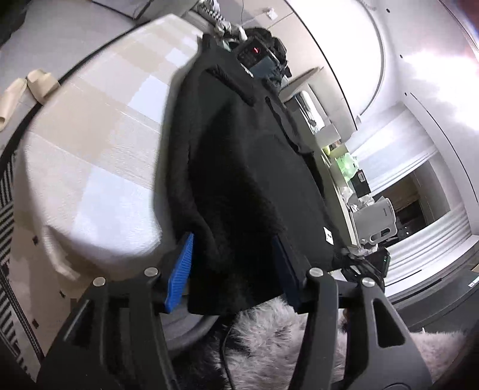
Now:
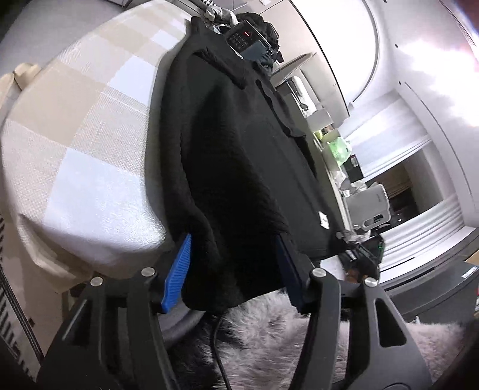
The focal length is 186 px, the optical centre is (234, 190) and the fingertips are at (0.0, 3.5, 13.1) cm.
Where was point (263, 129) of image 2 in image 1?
[271, 144]
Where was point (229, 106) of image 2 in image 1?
[238, 122]
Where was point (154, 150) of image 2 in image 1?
[163, 164]
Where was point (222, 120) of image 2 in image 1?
[230, 136]
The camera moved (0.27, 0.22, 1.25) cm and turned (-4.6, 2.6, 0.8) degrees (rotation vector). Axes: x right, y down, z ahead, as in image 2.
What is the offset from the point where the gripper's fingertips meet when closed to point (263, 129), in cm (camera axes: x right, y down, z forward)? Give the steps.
Same point in image 1: (271, 144)
Lens distortion: small
Corrected for the turn = (271, 144) rotated by (4.6, -2.6, -0.8) degrees = (262, 128)
Disparity in x = 262 - 263 = -1 px, too small to triangulate
Estimated depth: about 32.0 cm
Right of the camera: about 5.2 cm
Down from the camera: about -11.0 cm
From the fingertips = (right, down, depth) - fingertips = (5.2, -11.0, 32.0) - (0.0, 3.5, 13.1) = (5.2, -14.5, 18.9) cm
Between the fingers? no
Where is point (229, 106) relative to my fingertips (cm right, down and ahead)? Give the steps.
Same point in image 1: (238, 122)
Lens distortion: small
Corrected for the turn = (238, 122) rotated by (4.6, -2.6, -0.8) degrees = (228, 105)
Disparity in x = 228 - 229 = -1 px, too small to triangulate
Estimated depth: about 21.3 cm
Right of the camera: about -0.6 cm
Down from the camera: about -10.4 cm
From the fingertips = (right, down, depth) - fingertips = (-0.6, -10.4, 21.3) - (0.0, 3.5, 13.1) = (-0.6, -13.9, 8.2) cm
Between the fingers? no
